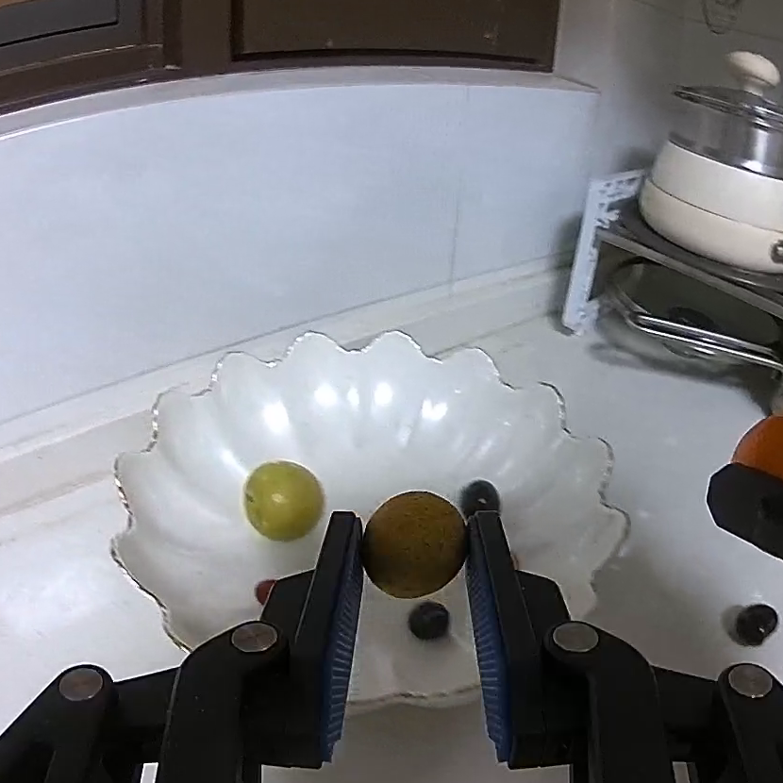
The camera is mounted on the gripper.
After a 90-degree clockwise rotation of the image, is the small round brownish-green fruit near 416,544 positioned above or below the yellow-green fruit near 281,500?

below

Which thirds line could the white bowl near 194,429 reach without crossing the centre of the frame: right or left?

left

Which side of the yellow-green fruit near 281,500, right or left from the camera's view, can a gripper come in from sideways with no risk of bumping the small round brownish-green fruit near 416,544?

left

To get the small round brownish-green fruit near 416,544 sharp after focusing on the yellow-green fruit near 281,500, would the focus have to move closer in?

yes

